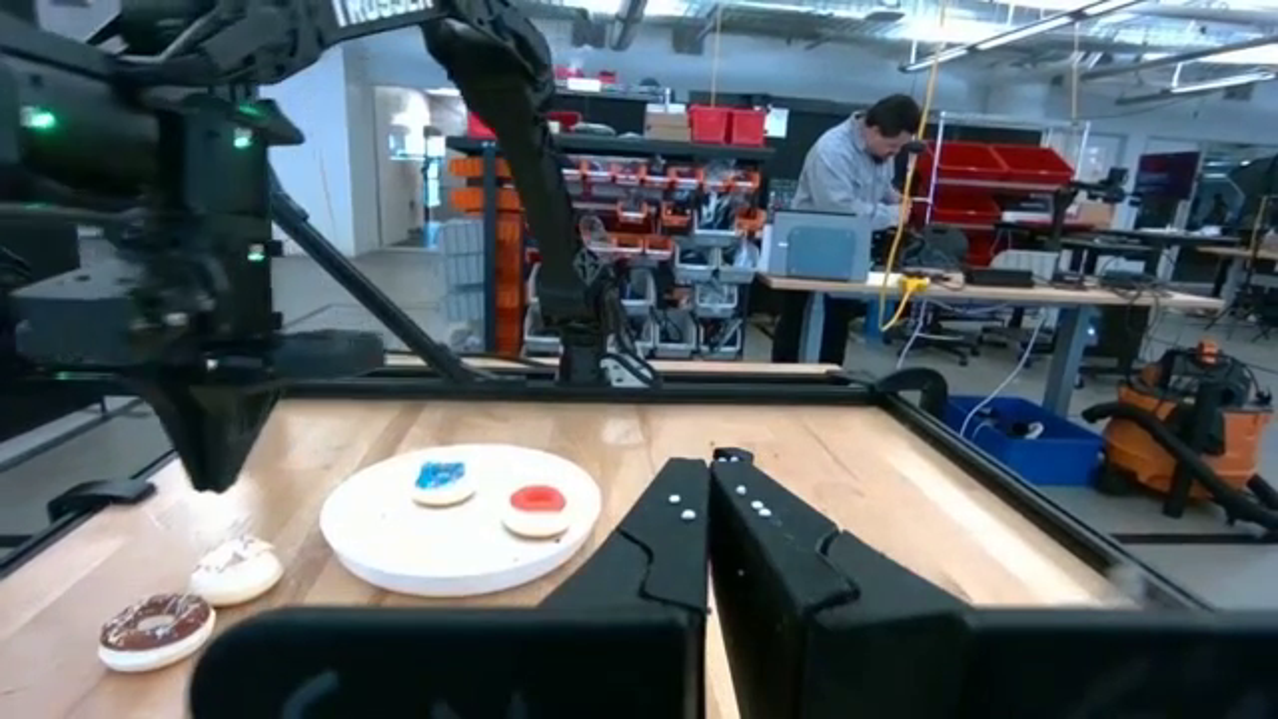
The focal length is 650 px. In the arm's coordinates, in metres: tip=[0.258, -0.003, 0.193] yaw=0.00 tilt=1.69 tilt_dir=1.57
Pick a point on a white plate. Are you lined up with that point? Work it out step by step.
White plate: at (420, 550)
Going straight down, the gripper lands: below the picture
Gap right in the picture ≈ -0.149 m
Gap up in the picture ≈ 0.280 m
Picture right, in the arm's axes = (cos(yaw), sin(yaw)) = (cos(0.00), sin(0.00)) = (1.000, 0.000)
Picture up, in the arm's axes = (-sin(yaw), cos(yaw)) = (0.000, 1.000)
Move = gap right × picture right + gap up × picture up = -0.149 × (1.000, 0.000) + 0.280 × (0.000, 1.000) = (-0.149, 0.280) m
New position = tip + move = (0.258, -0.003) + (-0.149, 0.280) = (0.109, 0.277) m
Distance to move = √((-0.149)² + 0.280²) = 0.317 m
Lined up (within 0.02 m)? 0.317 ≥ 0.02, so no
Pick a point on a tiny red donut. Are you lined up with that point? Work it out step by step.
Tiny red donut: at (540, 498)
Going straight down, the gripper lands: below the picture
Gap right in the picture ≈ -0.078 m
Gap up in the picture ≈ 0.330 m
Picture right, in the arm's axes = (cos(yaw), sin(yaw)) = (cos(0.00), sin(0.00)) = (1.000, 0.000)
Picture up, in the arm's axes = (-sin(yaw), cos(yaw)) = (0.000, 1.000)
Move = gap right × picture right + gap up × picture up = -0.078 × (1.000, 0.000) + 0.330 × (0.000, 1.000) = (-0.078, 0.330) m
New position = tip + move = (0.258, -0.003) + (-0.078, 0.330) = (0.180, 0.327) m
Distance to move = √((-0.078)² + 0.330²) = 0.339 m
Lined up (within 0.02 m)? 0.339 ≥ 0.02, so no
